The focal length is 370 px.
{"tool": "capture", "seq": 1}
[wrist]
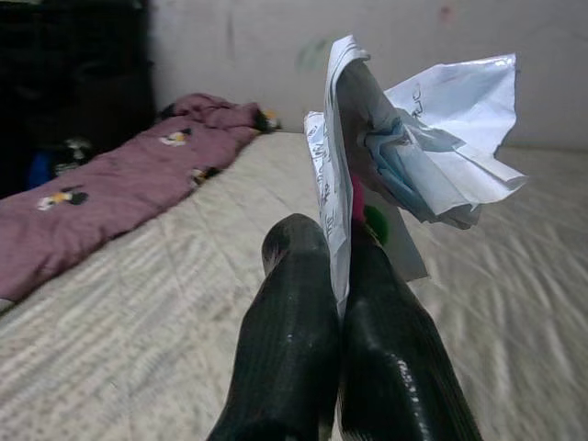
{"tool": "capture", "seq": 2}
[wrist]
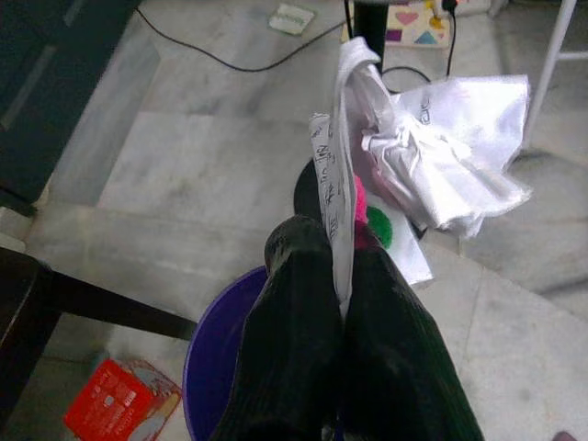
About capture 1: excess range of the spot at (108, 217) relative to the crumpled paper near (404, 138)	72 centimetres
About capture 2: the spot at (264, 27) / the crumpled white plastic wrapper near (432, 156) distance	104 centimetres
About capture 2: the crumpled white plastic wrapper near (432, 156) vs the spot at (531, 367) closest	the crumpled white plastic wrapper near (432, 156)
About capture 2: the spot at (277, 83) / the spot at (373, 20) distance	54 centimetres
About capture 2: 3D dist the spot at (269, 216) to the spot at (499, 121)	71 centimetres
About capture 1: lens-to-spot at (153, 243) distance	76 centimetres
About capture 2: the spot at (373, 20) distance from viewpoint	42 centimetres
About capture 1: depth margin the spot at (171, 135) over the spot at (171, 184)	30 centimetres
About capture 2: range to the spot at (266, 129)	89 centimetres
